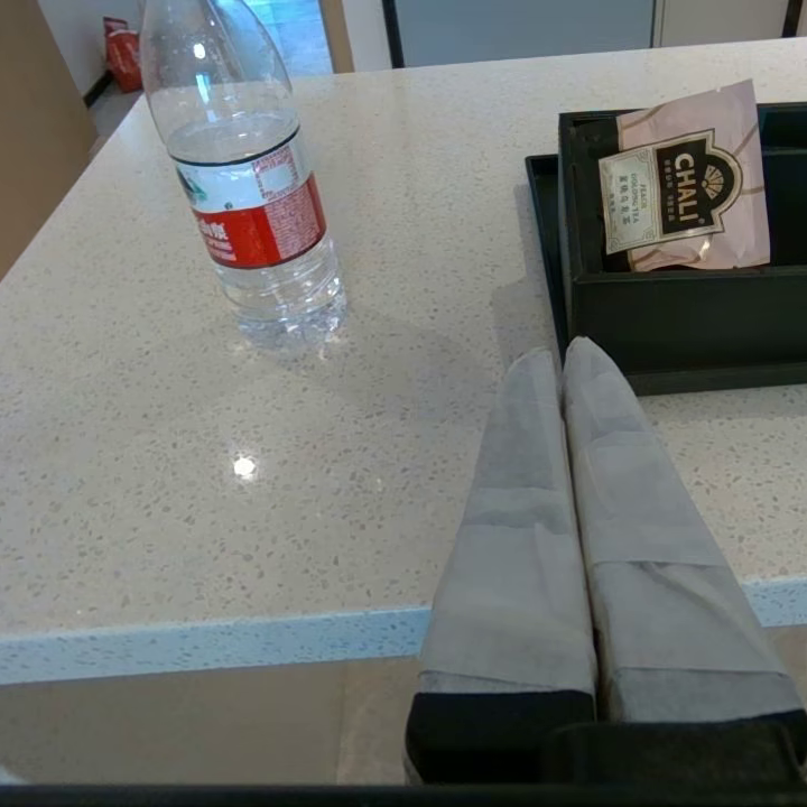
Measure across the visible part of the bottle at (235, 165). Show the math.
Physical span ≈ 5.9 cm
Endpoints: (181, 180), (305, 147)
Span in the image = √((305 − 181)² + (180 − 147)²) = 128 px
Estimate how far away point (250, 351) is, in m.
0.414
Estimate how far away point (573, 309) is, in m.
0.346
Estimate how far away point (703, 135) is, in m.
0.346
